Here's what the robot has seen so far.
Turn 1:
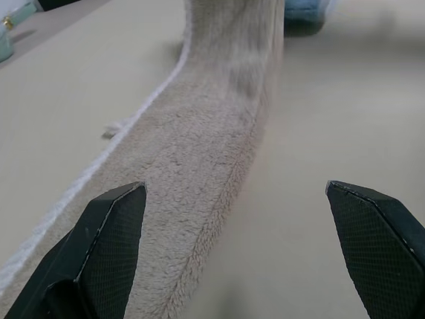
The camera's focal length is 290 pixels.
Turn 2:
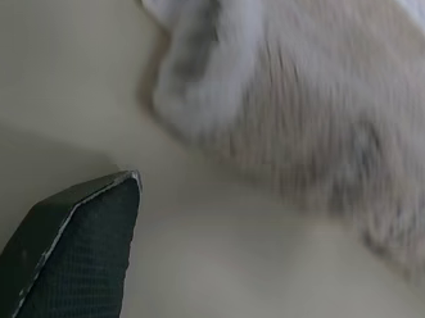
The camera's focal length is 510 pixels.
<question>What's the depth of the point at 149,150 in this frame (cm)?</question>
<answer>10.5 cm.</answer>
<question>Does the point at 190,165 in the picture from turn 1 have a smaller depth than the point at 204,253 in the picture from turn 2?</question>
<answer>No.</answer>
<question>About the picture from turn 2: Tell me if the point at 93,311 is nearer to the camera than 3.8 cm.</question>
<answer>No.</answer>
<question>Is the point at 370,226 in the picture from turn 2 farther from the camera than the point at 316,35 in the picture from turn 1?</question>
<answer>No.</answer>
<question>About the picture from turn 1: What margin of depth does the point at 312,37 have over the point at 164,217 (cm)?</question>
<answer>14.6 cm.</answer>
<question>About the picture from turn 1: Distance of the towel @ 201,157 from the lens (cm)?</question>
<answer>19.6 cm.</answer>
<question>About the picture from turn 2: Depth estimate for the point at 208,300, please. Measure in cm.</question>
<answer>10.5 cm.</answer>
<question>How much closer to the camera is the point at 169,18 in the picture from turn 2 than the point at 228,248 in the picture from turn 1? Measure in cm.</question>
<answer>3.9 cm.</answer>
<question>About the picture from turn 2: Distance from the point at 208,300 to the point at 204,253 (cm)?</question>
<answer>1.0 cm.</answer>
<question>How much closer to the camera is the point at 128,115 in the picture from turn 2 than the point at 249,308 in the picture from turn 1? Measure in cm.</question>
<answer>2.8 cm.</answer>
